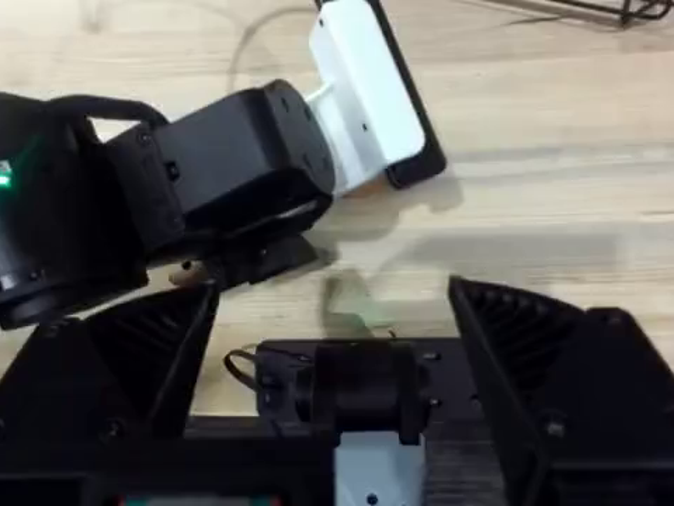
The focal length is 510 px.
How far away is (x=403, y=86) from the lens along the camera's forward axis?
0.250 metres

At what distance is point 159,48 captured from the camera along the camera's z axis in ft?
1.544

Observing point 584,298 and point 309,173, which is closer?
point 309,173

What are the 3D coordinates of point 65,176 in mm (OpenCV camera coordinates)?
(-109, -31, 203)

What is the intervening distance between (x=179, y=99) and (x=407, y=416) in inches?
13.54

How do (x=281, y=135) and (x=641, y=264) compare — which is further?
(x=641, y=264)

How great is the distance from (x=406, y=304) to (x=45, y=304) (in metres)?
0.311

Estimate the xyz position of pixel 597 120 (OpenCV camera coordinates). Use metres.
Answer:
(0.223, -0.114, 0.444)

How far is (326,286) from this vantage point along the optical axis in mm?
460

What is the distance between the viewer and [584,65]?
444 mm

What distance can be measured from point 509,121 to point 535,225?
0.306 feet

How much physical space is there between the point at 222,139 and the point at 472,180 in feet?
0.947

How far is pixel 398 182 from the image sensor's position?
0.256 meters

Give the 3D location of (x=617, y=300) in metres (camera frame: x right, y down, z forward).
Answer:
(0.238, 0.040, 0.443)

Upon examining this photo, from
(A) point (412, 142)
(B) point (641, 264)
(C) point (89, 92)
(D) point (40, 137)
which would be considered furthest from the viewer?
(C) point (89, 92)

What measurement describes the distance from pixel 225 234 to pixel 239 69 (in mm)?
255

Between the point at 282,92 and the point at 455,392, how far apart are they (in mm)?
309

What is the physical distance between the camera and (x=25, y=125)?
0.194 m

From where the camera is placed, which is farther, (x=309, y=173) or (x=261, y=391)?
(x=261, y=391)

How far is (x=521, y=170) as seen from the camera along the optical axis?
0.448 meters

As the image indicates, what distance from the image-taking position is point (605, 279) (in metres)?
0.444

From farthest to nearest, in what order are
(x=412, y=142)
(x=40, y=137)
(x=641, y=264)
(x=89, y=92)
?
(x=89, y=92)
(x=641, y=264)
(x=412, y=142)
(x=40, y=137)

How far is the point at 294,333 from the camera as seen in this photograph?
463 mm
